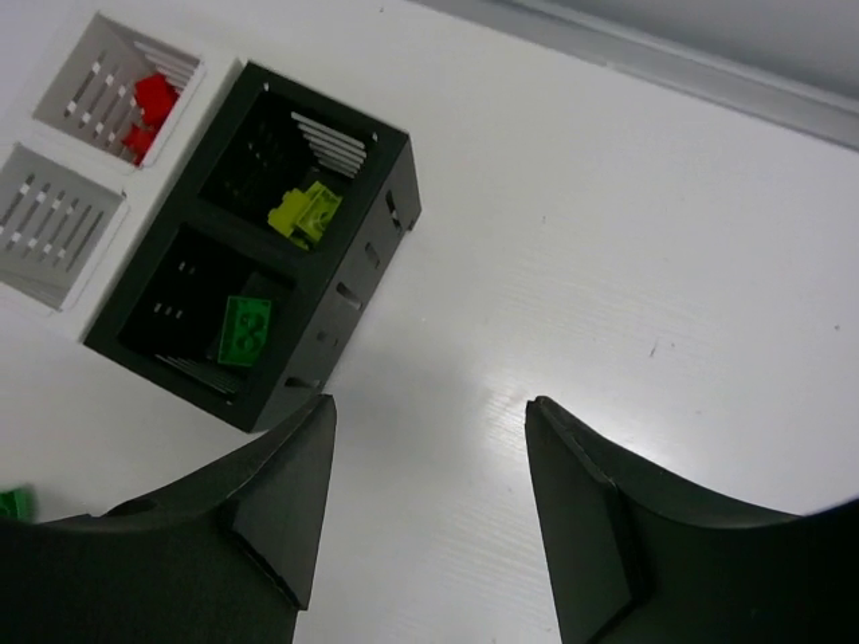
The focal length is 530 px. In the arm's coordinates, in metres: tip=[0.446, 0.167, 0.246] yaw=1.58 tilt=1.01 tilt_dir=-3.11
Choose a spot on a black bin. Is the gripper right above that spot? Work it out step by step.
Black bin: pixel (278, 137)
Where the gripper would land: (443, 408)
Error right in the picture: about -0.105 m
Error up in the picture: about 0.176 m
Picture right, in the arm's axes = (cos(yaw), sin(yaw)) = (cos(1.58), sin(1.58)) = (-0.009, 1.000)
Picture up, in the arm's axes = (-sin(yaw), cos(yaw)) = (-1.000, -0.009)
Move = error right * picture right + error up * picture up = -0.105 * (-0.009, 1.000) + 0.176 * (-1.000, -0.009) = (-0.175, -0.107) m
New position = tip + move = (0.446, 0.167) + (-0.175, -0.107) = (0.271, 0.060) m
Distance to move = sqrt((-0.175)^2 + (-0.107)^2) = 0.205 m
Lined up (within 0.02 m)? 0.205 >= 0.02, so no
